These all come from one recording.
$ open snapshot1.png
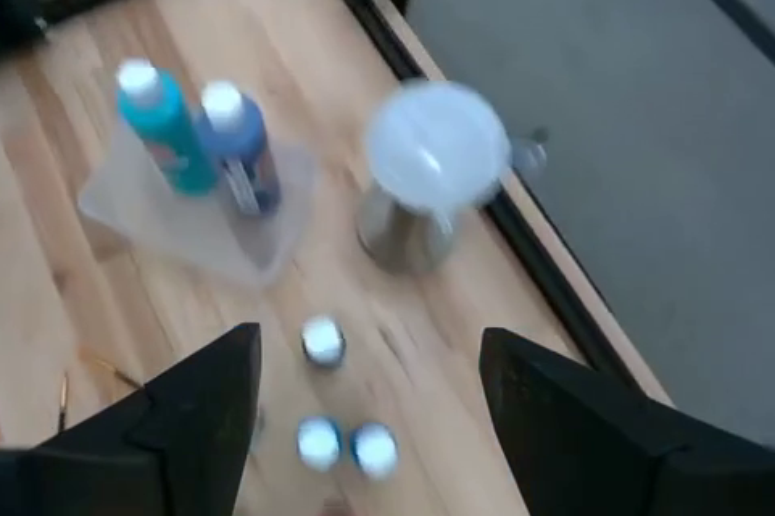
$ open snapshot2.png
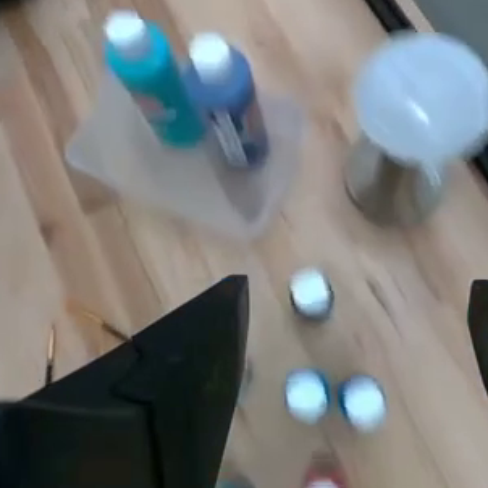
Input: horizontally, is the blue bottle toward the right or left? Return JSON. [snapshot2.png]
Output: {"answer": "left"}
